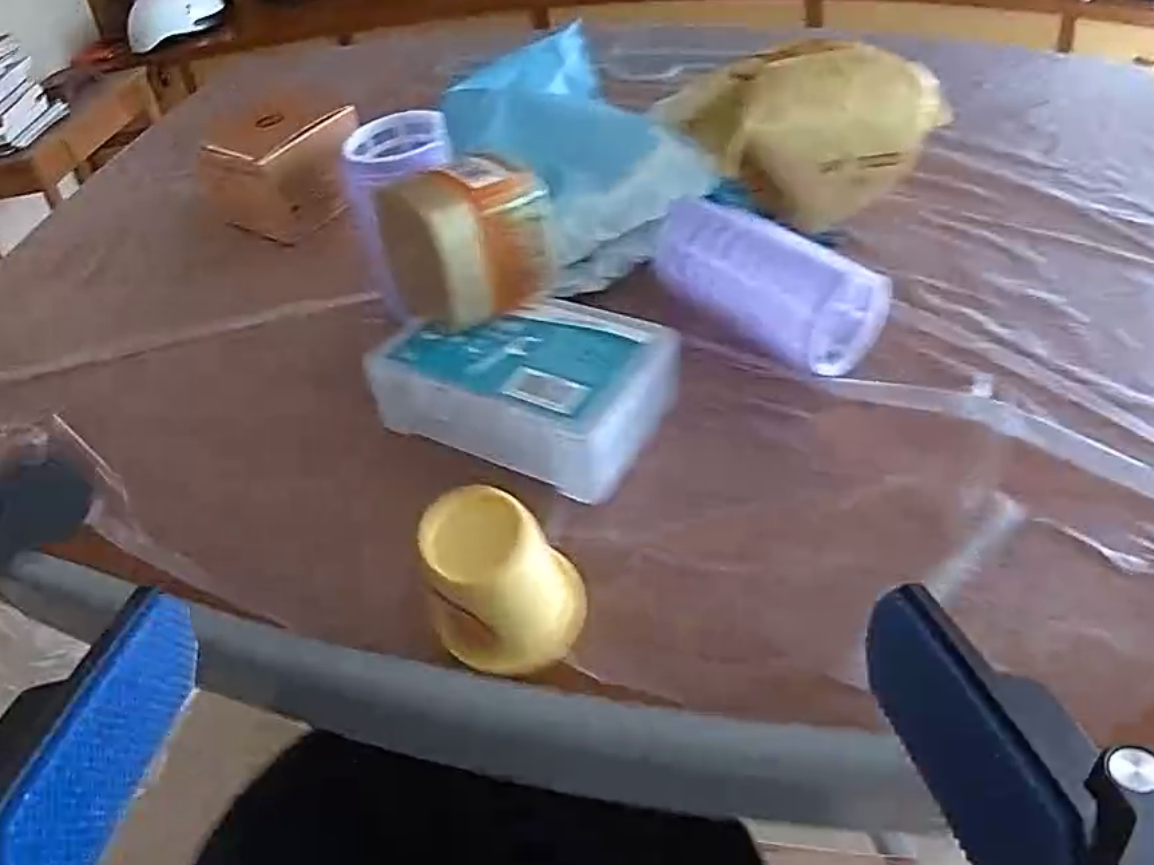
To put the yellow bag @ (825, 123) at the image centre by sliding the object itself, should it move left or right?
Left.
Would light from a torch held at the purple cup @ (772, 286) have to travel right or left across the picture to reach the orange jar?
Left.
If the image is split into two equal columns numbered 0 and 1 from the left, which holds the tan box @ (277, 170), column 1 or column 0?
Column 0.
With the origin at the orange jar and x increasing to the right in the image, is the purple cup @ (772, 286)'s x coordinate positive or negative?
Positive.
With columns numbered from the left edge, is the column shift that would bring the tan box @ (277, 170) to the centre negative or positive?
Positive.
